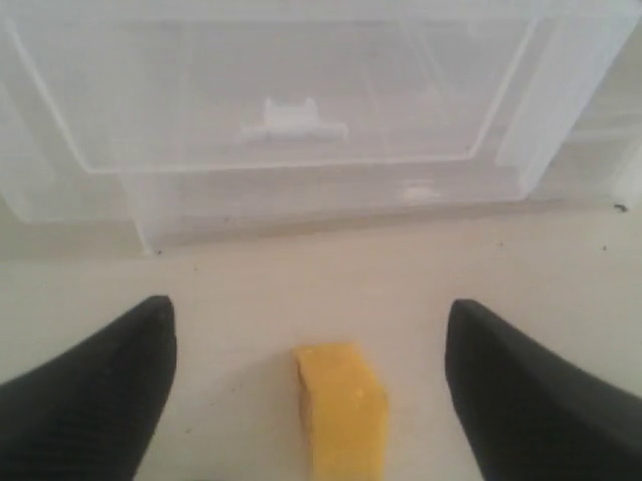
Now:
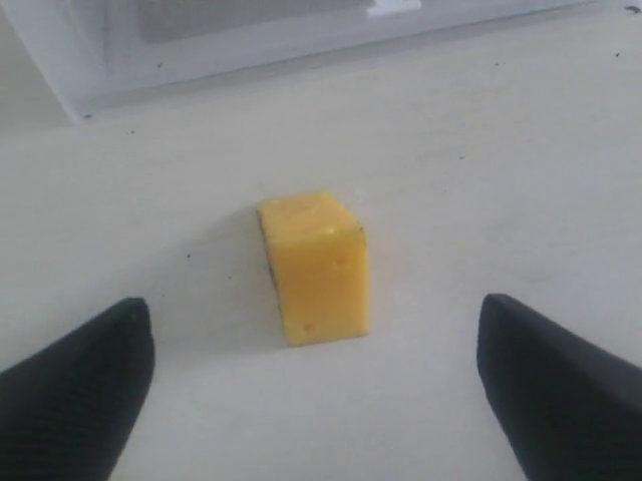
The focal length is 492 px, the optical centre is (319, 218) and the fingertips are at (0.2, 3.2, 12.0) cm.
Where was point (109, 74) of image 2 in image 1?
[183, 220]
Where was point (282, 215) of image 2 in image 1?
[317, 368]
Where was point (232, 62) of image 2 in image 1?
[282, 218]
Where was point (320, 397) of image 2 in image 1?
out of view
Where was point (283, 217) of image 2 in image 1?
[318, 371]
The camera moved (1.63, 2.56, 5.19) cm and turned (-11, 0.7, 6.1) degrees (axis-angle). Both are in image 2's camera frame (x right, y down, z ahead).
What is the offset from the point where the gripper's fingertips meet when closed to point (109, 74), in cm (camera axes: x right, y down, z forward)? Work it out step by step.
Match in image 1: (183, 220)
Lens distortion: small
With the camera's turn undone = (183, 220) rotated by (11, -0.7, -6.1) degrees = (170, 140)
Shift in y = 140 - 74 = 66 px
Pixels from centre = 140 - 218 = -78 px
Depth = (focal length * move down - pixels from centre * move ahead) / shift = (492 * 2.56 - (-78) * 5.19) / 66 = (1259.52 - (-404.82)) / 66 = 1664.34 / 66 = 25.2 cm
Right of the camera ≈ -10.6 cm
Down from the camera ≈ -7.3 cm
Offset = (right, down, depth) - fingertips = (-10.6, -7.3, 25.2) - (0.2, 3.2, 12.0) = (-10.8, -10.5, 13.2) cm
If I closed now, would that point be between the fingertips? no
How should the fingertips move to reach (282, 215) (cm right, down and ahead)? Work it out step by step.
Match in image 1: (317, 368)
Lens distortion: small
With the camera's turn undone = (317, 368) rotated by (11, -0.7, -6.1) degrees = (322, 269)
Shift in y = 269 - 215 = 54 px
Pixels from centre = 269 - 218 = 51 px
Depth = (focal length * move down - pixels from centre * move ahead) / shift = (492 * 2.56 - 51 * 5.19) / 54 = (1259.52 - 264.69) / 54 = 994.83 / 54 = 18.4 cm
Right of the camera = (x - centre x) * depth / focal length = (282 - 319) * 18.4 / 492 = -1.4 cm
Down from the camera = (y - centre y) * depth / focal length = (215 - 218) * 18.4 / 492 = -0.1 cm
Offset = (right, down, depth) - fingertips = (-1.4, -0.1, 18.4) - (0.2, 3.2, 12.0) = (-1.6, -3.3, 6.4) cm
If I closed now, would that point be between the fingertips? no
